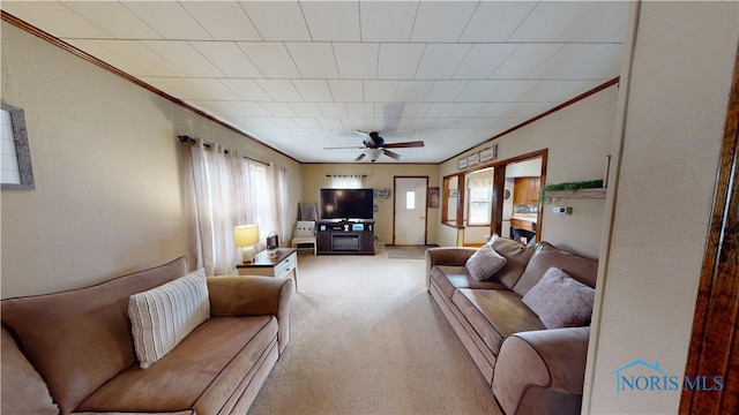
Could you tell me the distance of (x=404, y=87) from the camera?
5.87ft

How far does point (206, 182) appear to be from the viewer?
2.21 metres

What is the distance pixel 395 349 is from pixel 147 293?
6.13ft

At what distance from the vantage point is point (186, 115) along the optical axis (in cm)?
214

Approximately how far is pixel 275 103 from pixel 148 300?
1.80m

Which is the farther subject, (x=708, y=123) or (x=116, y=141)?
(x=116, y=141)

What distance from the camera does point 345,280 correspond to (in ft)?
11.2

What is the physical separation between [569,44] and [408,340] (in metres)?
2.52

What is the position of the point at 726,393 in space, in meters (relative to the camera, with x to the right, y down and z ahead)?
(0.71, 0.37, 0.43)

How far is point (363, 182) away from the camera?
5.38m

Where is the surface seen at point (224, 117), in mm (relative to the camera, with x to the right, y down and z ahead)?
(-1653, -1034, 2457)

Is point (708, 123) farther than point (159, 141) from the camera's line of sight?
No

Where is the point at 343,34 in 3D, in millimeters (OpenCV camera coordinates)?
(-147, -984, 1220)

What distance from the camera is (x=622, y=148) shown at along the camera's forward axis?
66cm

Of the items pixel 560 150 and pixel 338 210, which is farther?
pixel 338 210

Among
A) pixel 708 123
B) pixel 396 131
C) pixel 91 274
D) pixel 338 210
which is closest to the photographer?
pixel 708 123

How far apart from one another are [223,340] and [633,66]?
230 cm

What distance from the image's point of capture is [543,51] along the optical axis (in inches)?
53.2

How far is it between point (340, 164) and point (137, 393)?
4760mm

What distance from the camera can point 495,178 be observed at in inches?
129

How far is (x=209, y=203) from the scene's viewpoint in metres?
2.26

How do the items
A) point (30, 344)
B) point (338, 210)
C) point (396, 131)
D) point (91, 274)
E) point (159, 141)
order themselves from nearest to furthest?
point (30, 344)
point (91, 274)
point (159, 141)
point (396, 131)
point (338, 210)

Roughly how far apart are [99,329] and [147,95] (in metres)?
1.74
